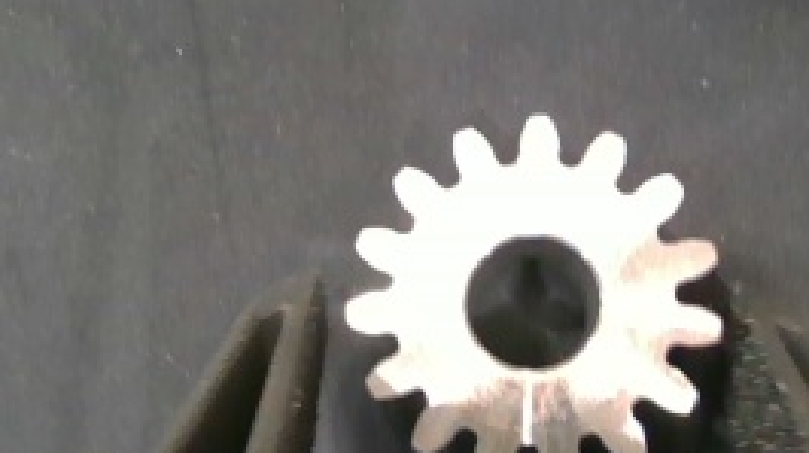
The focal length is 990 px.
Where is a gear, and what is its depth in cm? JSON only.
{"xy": [530, 308], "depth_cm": 13.6}
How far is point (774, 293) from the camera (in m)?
0.14
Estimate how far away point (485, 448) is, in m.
0.11
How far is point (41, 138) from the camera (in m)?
0.14
